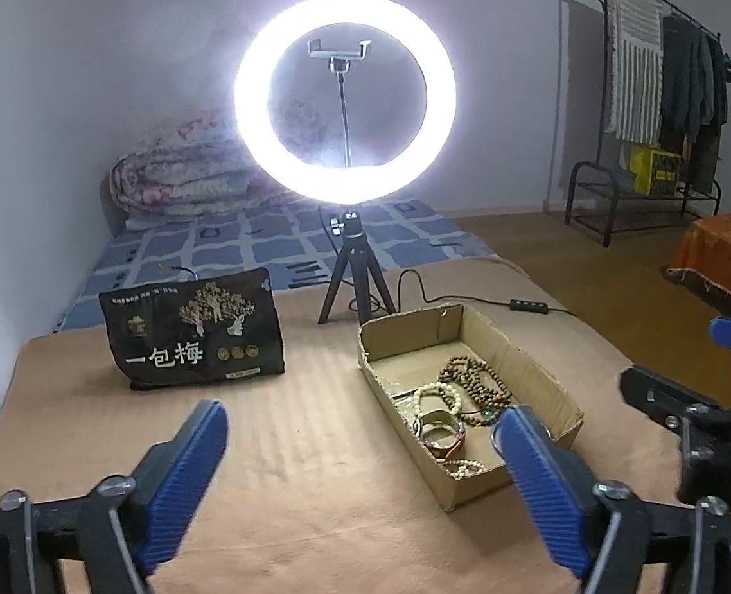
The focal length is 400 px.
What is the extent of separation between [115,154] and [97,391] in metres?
1.041

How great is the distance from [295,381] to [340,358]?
77mm

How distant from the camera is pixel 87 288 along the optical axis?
0.797 meters

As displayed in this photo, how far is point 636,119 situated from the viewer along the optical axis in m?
1.615

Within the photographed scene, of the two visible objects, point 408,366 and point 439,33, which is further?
point 439,33

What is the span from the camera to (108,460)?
0.373 meters

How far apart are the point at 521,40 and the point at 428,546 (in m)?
2.239

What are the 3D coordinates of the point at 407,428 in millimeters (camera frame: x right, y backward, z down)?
(41, -365, 126)

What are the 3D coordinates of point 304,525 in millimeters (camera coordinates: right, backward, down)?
(-58, -330, 218)

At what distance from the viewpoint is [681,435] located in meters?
0.103

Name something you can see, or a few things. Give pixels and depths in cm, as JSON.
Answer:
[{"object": "open cardboard box", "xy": [538, 374], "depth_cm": 42.8}]

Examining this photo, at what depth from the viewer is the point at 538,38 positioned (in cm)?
168.4

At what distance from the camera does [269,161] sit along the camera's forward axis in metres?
0.439

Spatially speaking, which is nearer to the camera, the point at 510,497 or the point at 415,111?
the point at 510,497

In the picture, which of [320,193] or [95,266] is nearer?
[320,193]

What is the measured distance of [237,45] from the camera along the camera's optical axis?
4.262 feet

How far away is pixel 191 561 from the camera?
28.2 centimetres

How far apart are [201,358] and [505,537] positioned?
422 mm
